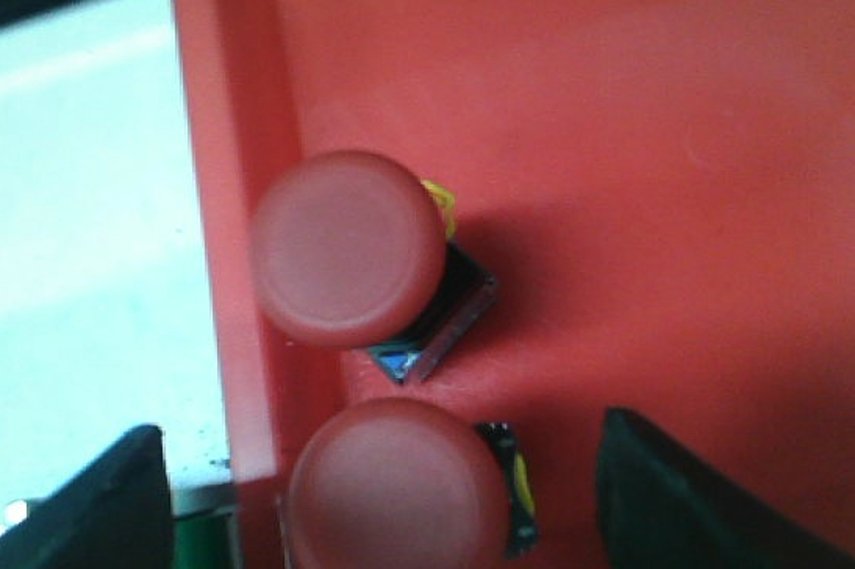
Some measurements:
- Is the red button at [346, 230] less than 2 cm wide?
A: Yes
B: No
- B: No
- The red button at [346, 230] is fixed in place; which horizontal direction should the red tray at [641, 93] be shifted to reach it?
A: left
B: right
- A: left
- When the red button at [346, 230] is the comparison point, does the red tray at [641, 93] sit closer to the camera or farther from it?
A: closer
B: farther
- B: farther
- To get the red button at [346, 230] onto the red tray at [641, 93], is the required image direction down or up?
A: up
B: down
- A: up
